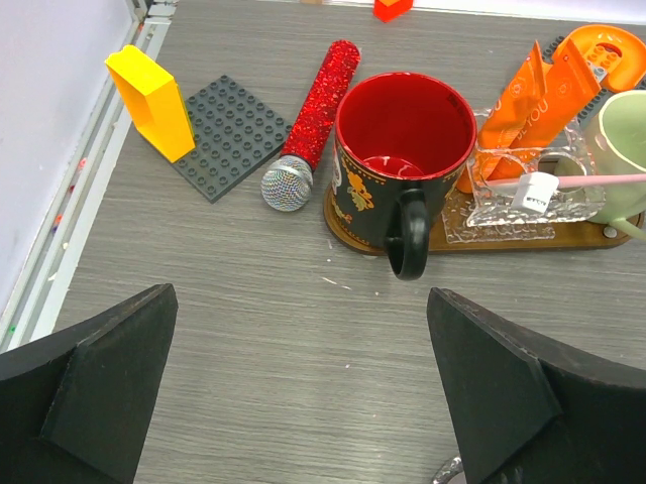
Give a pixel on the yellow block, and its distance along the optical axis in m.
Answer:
(150, 101), 0.384 m

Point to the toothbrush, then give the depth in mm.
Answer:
(627, 179), 306 mm

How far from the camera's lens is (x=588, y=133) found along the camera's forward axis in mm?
367

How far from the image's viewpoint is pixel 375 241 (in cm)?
38.3

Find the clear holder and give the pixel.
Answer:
(506,207)

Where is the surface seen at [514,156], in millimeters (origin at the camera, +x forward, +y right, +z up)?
(352, 152, 68)

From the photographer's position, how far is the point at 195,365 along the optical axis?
0.375 m

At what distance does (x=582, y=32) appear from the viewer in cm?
53.3

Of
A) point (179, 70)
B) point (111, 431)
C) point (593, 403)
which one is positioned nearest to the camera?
point (593, 403)

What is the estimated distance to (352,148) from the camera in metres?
0.390

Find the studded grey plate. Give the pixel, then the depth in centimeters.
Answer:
(231,134), 48.0 centimeters

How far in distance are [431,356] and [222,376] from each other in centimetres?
18.2

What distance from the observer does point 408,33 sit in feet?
1.878

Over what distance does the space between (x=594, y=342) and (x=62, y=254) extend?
0.518 meters

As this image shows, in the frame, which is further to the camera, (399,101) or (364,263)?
(364,263)

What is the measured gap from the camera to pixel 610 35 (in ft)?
1.740

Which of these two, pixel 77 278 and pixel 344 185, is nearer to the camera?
pixel 344 185

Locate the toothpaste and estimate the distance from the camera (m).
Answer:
(526, 101), 0.312 m

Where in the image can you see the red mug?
[403, 131]

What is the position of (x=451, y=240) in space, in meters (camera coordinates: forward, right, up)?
(0.405, 0.118, 0.001)

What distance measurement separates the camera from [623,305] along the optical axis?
0.408 meters

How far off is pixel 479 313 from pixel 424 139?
11.78 inches

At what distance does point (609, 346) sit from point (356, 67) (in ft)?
1.273
